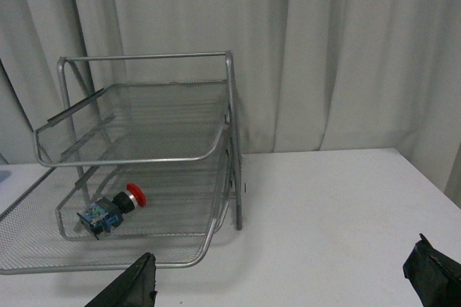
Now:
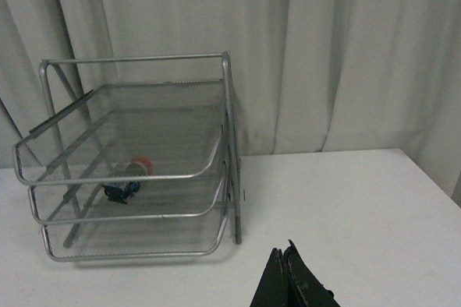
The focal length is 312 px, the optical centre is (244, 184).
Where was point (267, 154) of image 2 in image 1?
[267, 152]
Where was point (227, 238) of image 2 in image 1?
[229, 224]
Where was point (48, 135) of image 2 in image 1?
[63, 125]
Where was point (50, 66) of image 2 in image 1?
[67, 63]
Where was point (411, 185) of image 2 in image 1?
[404, 179]
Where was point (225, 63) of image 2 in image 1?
[228, 61]
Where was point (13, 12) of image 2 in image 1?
[34, 16]
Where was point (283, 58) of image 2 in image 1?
[282, 60]
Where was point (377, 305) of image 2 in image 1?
[368, 282]
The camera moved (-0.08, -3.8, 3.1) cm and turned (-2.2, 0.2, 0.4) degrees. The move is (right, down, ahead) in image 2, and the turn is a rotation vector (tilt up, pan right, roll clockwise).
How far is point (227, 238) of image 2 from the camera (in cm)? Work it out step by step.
In image 1: (229, 224)
Lens distortion: small
Without the rotation = (229, 224) rotated by (2.2, -0.2, -0.4) degrees = (228, 212)
Shift in y = 212 − 238 = -26 px
Pixels from centre = 212 − 184 = 28 px
Depth = (focal length × move down − pixels from centre × move ahead) ÷ shift = (312 × (-3.8) − 28 × 3.1) ÷ (-26) = (-1185.6 − 86.8) ÷ (-26) = -1272.4 ÷ (-26) = 48.9 cm
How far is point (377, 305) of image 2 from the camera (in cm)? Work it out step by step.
In image 1: (368, 282)
Lens distortion: small
Without the rotation = (368, 282) rotated by (2.2, -0.2, -0.4) degrees = (366, 268)
Shift in y = 268 − 305 = -37 px
Pixels from centre = 268 − 184 = 84 px
Depth = (focal length × move down − pixels from centre × move ahead) ÷ shift = (312 × (-3.8) − 84 × 3.1) ÷ (-37) = (-1185.6 − 260.4) ÷ (-37) = -1446 ÷ (-37) = 39.1 cm
